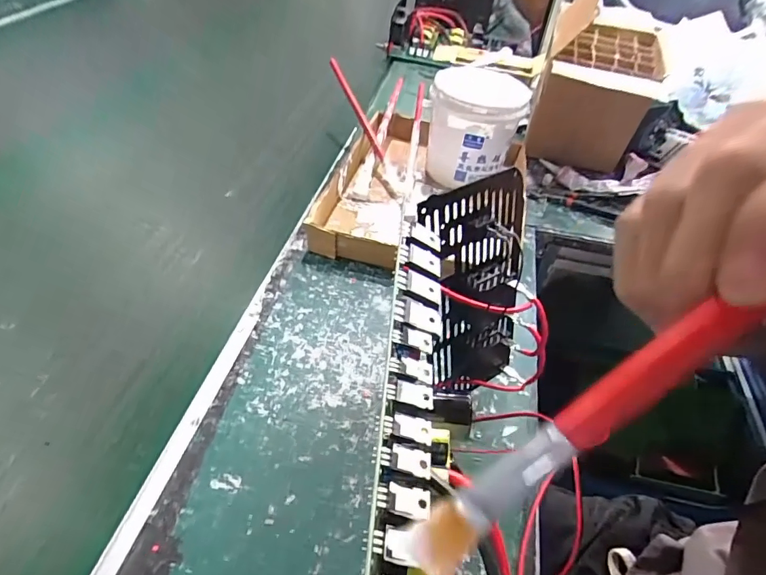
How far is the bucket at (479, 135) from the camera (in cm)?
59.8
